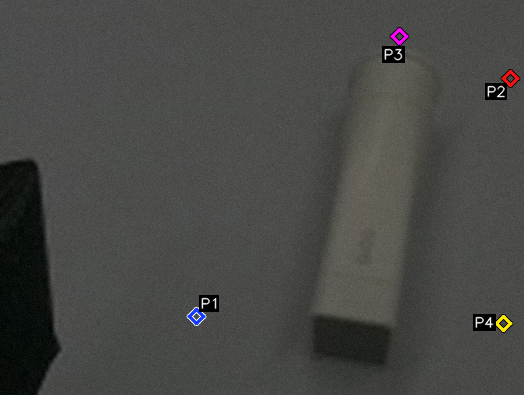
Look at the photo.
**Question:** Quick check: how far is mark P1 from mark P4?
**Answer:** Approximately 75 millimeters.

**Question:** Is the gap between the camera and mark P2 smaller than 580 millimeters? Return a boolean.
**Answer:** True

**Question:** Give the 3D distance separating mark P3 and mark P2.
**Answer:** Approximately 40 millimeters.

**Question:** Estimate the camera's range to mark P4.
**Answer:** Approximately 202 millimeters.

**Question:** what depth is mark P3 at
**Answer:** Approximately 281 millimeters.

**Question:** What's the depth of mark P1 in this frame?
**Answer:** Approximately 207 millimeters.

